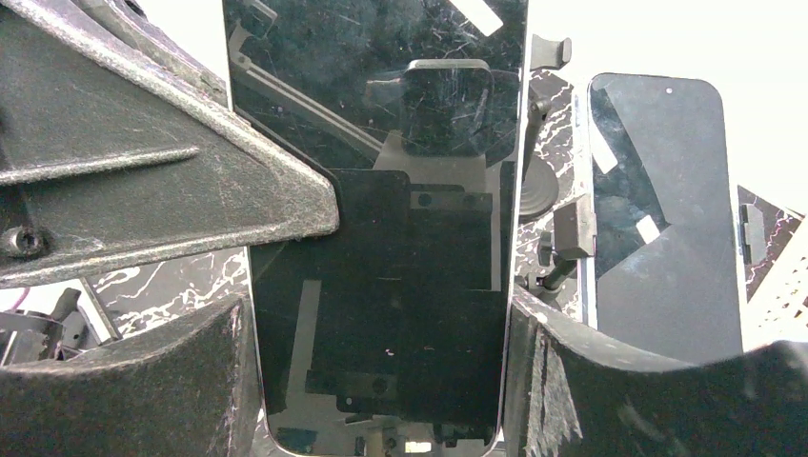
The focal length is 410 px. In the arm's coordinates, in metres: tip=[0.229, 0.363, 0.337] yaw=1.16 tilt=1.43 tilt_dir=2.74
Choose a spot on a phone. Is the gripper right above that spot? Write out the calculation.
Phone: pixel (660, 278)
Going straight down, the gripper lands at: (382, 281)
Error right in the picture ≈ 0.120 m
Error up in the picture ≈ 0.013 m
Picture right, in the arm's axes = (cos(yaw), sin(yaw)) = (cos(1.16), sin(1.16)) = (0.399, 0.917)
Picture up, in the arm's axes = (-sin(yaw), cos(yaw)) = (-0.917, 0.399)
Move = error right × picture right + error up × picture up = 0.120 × (0.399, 0.917) + 0.013 × (-0.917, 0.399) = (0.036, 0.115) m
Target = tip + move = (0.229, 0.363) + (0.036, 0.115) = (0.265, 0.478) m
Distance to move = √(0.036² + 0.115²) = 0.121 m
Lined up (within 0.02 m)? 0.121 ≥ 0.02, so no
